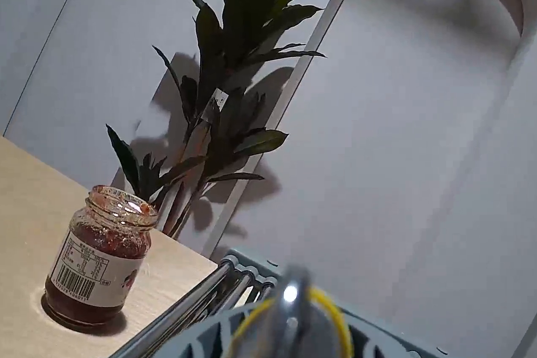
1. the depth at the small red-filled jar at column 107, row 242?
about 26.6cm
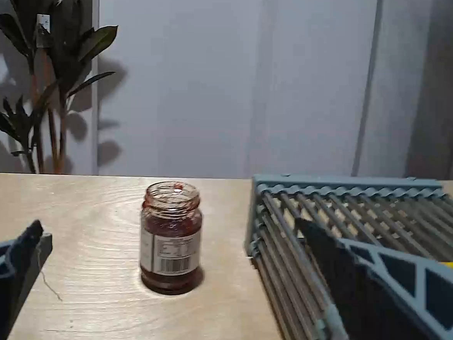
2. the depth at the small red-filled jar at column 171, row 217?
about 32.9cm
